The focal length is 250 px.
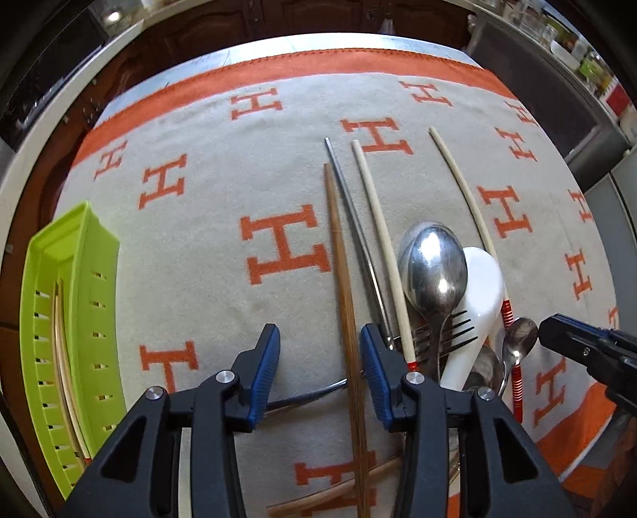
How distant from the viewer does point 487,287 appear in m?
0.112

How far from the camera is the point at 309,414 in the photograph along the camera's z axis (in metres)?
0.114

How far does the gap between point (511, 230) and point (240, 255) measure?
196mm

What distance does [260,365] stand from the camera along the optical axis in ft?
0.287

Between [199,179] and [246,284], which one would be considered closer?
[246,284]

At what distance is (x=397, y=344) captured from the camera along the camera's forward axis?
0.400ft

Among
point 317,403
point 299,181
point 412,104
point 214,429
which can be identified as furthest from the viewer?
point 412,104

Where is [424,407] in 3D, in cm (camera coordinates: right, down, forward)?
(3.3, 4.3, 6.2)

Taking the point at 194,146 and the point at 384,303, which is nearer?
the point at 384,303

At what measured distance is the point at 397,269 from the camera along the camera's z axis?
13.4cm

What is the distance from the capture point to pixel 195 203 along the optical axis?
15.2 centimetres

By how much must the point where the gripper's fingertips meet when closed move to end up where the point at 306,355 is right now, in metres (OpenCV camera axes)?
(-0.005, 0.010, -0.007)

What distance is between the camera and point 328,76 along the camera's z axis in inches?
7.63

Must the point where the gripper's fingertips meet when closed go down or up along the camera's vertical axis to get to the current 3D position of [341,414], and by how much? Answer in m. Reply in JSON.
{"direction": "down", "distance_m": 0.042}

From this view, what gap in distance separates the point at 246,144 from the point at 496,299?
0.200 m

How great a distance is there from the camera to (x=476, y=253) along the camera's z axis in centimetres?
12.8

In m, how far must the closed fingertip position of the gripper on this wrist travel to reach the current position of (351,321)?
0.020

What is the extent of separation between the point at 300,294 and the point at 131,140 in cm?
25.3

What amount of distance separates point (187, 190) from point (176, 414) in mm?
150

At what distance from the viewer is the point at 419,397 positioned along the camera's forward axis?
68 millimetres

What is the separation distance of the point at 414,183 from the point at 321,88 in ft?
0.439

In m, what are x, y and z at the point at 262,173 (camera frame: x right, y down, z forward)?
(-0.037, -0.066, 0.157)

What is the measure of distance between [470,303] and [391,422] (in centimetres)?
7.7

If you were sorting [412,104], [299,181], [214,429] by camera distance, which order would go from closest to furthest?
[214,429] → [299,181] → [412,104]

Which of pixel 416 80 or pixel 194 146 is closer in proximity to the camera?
pixel 194 146

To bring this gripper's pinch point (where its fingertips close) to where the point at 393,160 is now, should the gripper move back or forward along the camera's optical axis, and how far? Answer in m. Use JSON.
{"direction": "forward", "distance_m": 0.028}

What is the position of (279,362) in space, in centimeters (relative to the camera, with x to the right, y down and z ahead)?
(-2.0, 4.9, 12.3)
